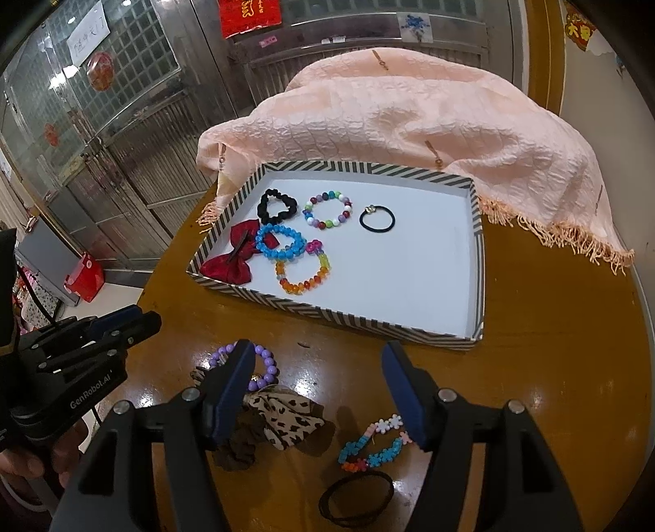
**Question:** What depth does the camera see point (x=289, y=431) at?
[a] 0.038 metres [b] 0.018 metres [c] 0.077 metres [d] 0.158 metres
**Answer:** [d]

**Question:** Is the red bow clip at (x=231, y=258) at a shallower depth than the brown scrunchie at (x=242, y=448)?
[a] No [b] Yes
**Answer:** [a]

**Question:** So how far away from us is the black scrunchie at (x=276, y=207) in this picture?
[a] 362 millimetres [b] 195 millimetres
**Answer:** [a]

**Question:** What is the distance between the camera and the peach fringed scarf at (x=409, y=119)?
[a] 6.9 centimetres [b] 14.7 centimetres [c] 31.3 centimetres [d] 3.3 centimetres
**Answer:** [c]

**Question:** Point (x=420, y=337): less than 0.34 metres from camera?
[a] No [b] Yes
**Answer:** [b]

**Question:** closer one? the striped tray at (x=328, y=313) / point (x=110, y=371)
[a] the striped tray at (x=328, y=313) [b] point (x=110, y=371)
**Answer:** [b]

